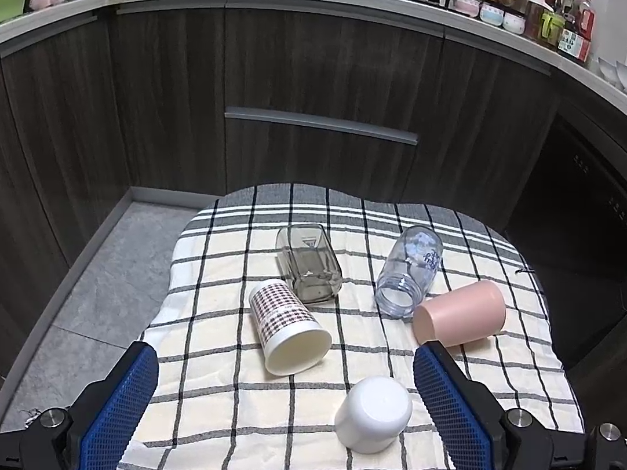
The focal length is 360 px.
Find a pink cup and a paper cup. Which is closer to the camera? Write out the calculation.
Pink cup: pixel (465, 314), depth ≈ 38.1 cm
Paper cup: pixel (294, 341), depth ≈ 34.5 cm
Depths: 34.5 < 38.1
Closer: paper cup
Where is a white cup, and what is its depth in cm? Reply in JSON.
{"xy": [375, 411], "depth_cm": 28.8}
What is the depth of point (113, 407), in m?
0.076
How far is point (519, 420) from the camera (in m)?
0.067
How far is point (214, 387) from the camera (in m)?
0.360
